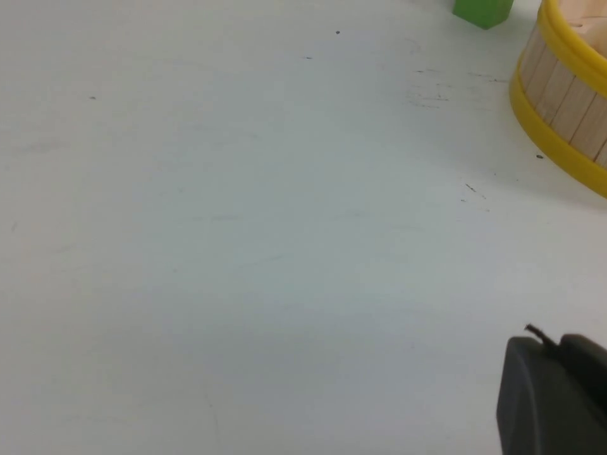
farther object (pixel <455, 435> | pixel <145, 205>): pixel <145, 205>
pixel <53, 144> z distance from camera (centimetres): 30
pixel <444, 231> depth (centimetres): 29
